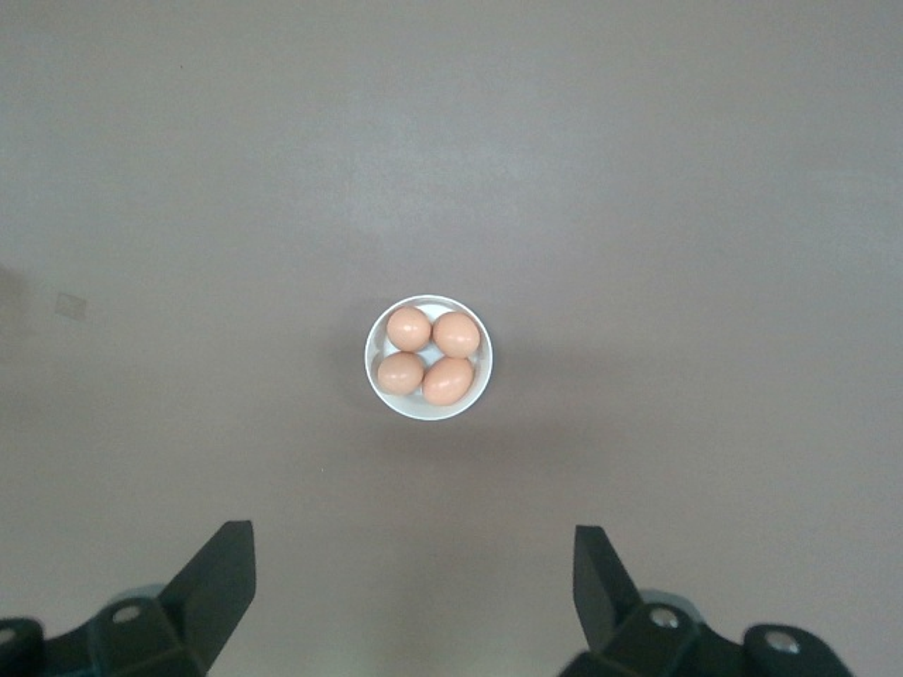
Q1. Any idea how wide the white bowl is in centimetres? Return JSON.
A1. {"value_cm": 12.0}

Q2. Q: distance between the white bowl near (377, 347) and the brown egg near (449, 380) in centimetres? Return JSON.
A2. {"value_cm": 7.7}

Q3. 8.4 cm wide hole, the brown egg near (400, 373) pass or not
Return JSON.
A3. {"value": true}

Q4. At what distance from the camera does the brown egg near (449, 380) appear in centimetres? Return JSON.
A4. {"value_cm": 51.3}

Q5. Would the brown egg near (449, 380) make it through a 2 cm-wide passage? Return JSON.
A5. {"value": false}

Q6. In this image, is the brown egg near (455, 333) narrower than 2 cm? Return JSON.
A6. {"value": false}

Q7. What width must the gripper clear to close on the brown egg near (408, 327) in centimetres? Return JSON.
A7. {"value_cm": 4.0}

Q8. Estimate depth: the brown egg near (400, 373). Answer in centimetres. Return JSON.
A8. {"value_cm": 50.7}

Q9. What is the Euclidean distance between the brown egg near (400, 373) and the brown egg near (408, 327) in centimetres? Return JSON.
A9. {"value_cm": 4.3}

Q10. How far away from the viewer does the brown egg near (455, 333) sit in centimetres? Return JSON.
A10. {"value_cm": 50.4}

